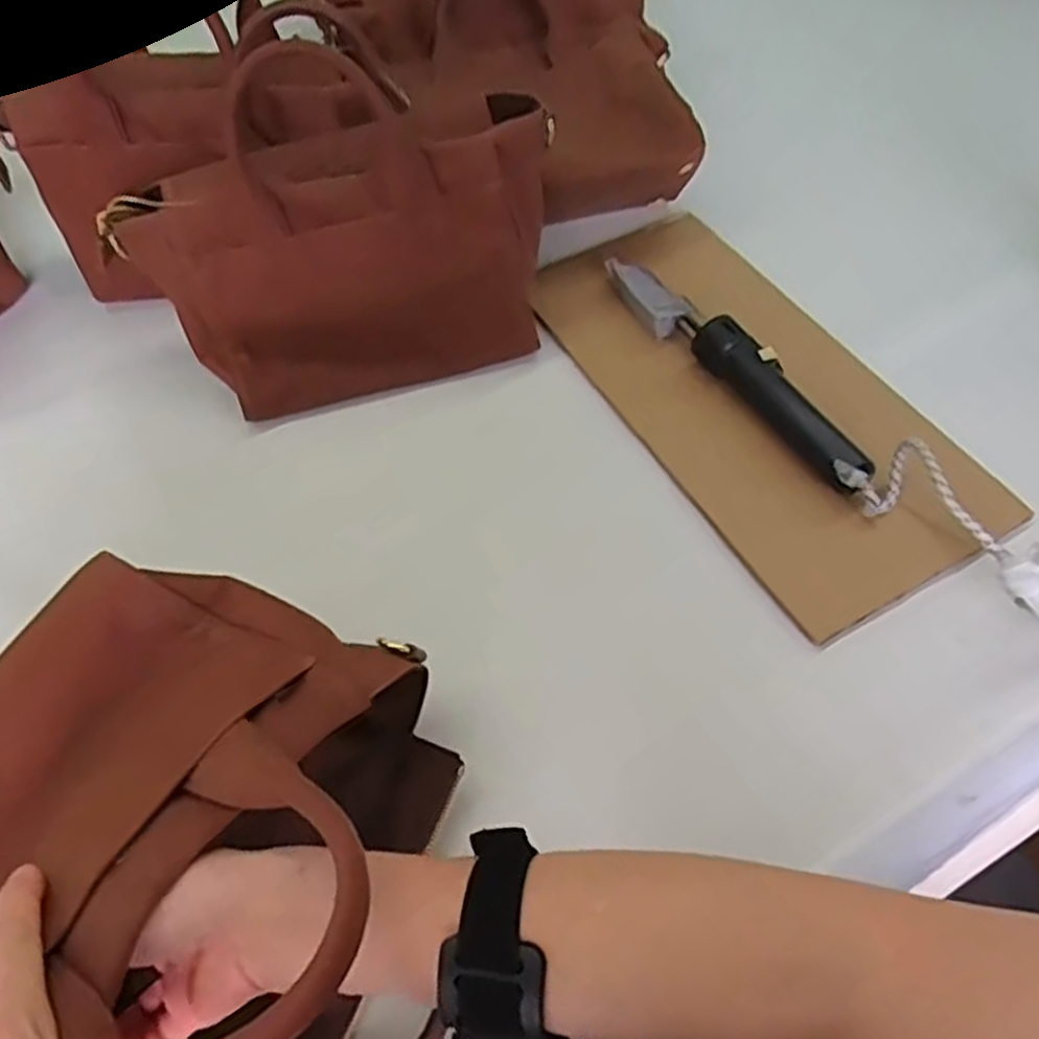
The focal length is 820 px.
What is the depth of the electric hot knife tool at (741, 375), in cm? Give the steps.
Edges: (610, 258), (870, 479)
Actual size across the line of sight ≈ 25.4 cm
Size in the image = √((870 − 610)² + (479 − 258)²) = 341 px
Depth = focal length × actual size ÷ size in the image = 820 × 25.4 ÷ 341 = 61.1 cm
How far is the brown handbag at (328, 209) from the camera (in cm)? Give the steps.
Edges: (110, 229), (540, 229)
Actual size across the line of sight ≈ 31.4 cm
Size in the image = 540 − 110 = 430 px
Depth = focal length × actual size ÷ size in the image = 820 × 31.4 ÷ 430 = 59.9 cm
